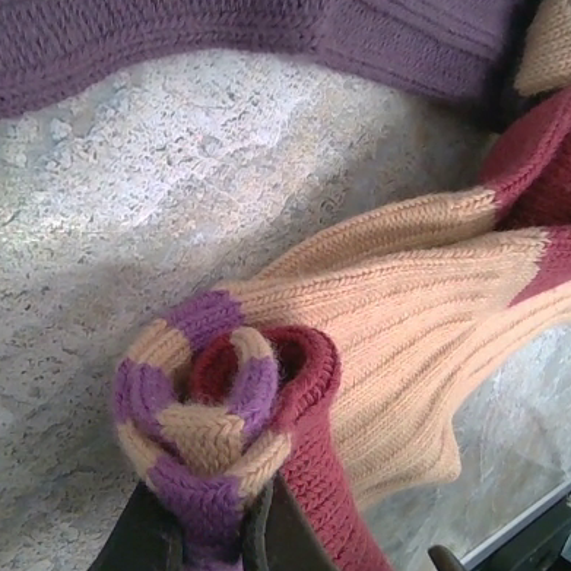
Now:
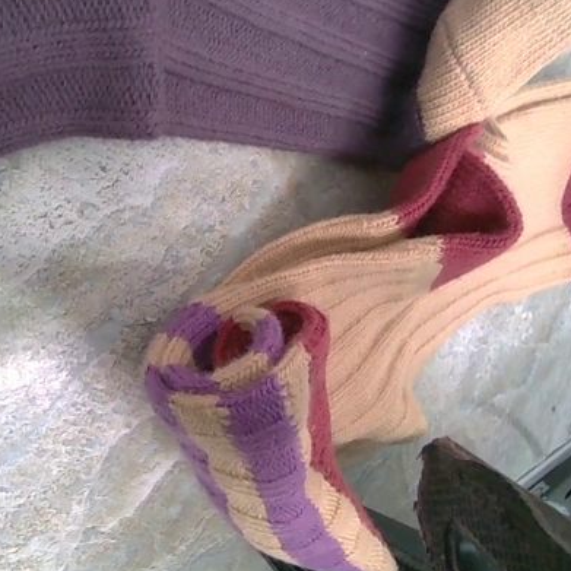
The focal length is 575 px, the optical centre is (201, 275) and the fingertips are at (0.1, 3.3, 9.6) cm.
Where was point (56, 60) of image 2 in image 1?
out of view
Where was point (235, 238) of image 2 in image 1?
[357, 193]
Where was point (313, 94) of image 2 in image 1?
[465, 27]
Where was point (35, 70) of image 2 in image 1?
out of view
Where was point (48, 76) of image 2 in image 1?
out of view
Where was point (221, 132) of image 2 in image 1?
[357, 62]
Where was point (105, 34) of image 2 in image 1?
out of view
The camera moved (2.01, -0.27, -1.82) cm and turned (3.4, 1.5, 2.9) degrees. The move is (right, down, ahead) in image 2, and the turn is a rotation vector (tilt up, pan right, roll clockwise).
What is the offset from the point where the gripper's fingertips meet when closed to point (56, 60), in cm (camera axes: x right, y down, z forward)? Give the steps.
Match in image 1: out of view, so can't triangulate
Depth by eye ≈ 9.0 cm
Right of the camera = (x - centre x) · depth / focal length = (56 - 201) · 9.0 / 575 = -2.3 cm
Down from the camera = (y - centre y) · depth / focal length = (60 - 275) · 9.0 / 575 = -3.4 cm
Offset = (right, down, depth) - fingertips = (-2.3, -3.4, 9.0) - (0.1, 3.3, 9.6) = (-2.4, -6.7, -0.6) cm
Between the fingers? no
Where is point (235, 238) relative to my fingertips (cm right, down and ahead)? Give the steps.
Match in image 1: (357, 193)
Lens distortion: small
With the camera's turn undone = (357, 193) rotated by (-3.4, -1.5, -2.9) degrees = (336, 221)
Shift in x = 336 - 235 = 101 px
Pixels from centre = 336 - 201 = 135 px
Depth = (focal length · move right - pixels from centre · move ahead) / shift = (575 · 2.01 - 135 · (-1.82)) / 101 = (1155.75 - (-245.7)) / 101 = 1401.45 / 101 = 13.9 cm
Right of the camera = (x - centre x) · depth / focal length = (235 - 201) · 13.9 / 575 = 0.8 cm
Down from the camera = (y - centre y) · depth / focal length = (238 - 275) · 13.9 / 575 = -0.9 cm
Offset = (right, down, depth) - fingertips = (0.8, -0.9, 13.9) - (0.1, 3.3, 9.6) = (0.7, -4.2, 4.3) cm
Between the fingers? no
